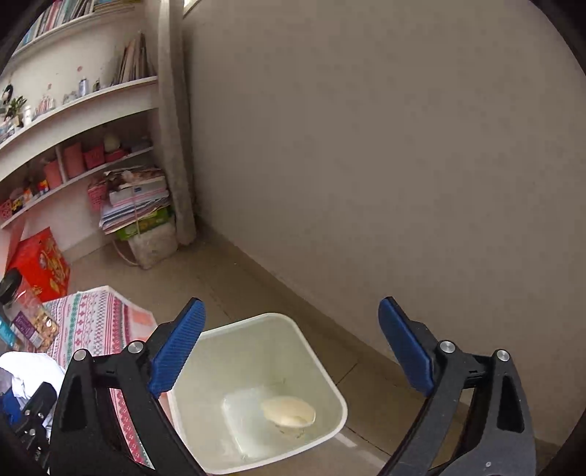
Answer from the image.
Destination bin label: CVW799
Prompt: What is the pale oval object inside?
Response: The pale oval object is in the white tub.

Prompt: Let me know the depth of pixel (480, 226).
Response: 23.3 centimeters

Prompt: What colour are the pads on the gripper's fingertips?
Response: Blue

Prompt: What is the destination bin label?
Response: CVW799

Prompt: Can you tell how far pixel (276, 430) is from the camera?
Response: 34.8 centimeters

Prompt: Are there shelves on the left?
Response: Yes, there are shelves on the left.

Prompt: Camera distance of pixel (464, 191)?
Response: 23.7 centimeters

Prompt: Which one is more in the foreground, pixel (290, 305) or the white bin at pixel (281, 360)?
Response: the white bin at pixel (281, 360)

